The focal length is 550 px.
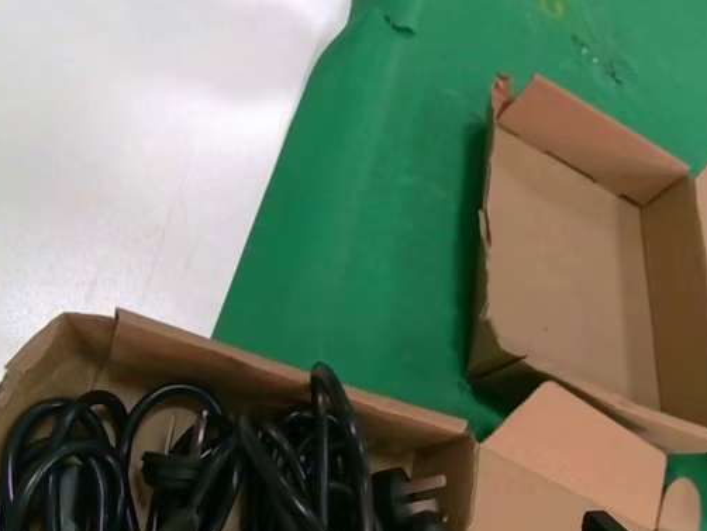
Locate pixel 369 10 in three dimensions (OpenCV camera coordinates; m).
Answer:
(0.013, -0.202, 0.448)

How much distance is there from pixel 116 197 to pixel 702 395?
16.44 inches

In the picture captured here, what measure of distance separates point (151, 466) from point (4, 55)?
0.841 ft

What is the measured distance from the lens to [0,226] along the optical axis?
0.920ft

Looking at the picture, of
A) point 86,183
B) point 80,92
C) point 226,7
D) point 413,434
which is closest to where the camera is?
point 413,434

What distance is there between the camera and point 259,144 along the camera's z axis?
37.4 centimetres

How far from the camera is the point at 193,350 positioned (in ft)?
0.771

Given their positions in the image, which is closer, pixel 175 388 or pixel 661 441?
pixel 175 388

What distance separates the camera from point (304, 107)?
400 millimetres

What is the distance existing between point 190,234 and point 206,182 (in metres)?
0.039

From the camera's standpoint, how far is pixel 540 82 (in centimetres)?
44.2

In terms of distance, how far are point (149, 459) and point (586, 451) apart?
23.7 cm

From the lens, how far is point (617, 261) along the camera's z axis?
1.559 feet

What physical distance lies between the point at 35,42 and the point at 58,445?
0.824ft

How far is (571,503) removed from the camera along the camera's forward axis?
305 mm

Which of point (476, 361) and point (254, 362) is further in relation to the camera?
point (476, 361)

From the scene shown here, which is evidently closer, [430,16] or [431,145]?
[431,145]

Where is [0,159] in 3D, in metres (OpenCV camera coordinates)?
(-0.190, -0.057, 0.295)

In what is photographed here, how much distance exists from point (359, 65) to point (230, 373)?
0.267 meters

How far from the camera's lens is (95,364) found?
26.0cm

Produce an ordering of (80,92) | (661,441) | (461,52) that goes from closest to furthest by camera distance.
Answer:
(80,92), (661,441), (461,52)

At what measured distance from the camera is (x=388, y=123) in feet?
1.396

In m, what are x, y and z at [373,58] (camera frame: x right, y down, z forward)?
(0.015, -0.156, 0.425)
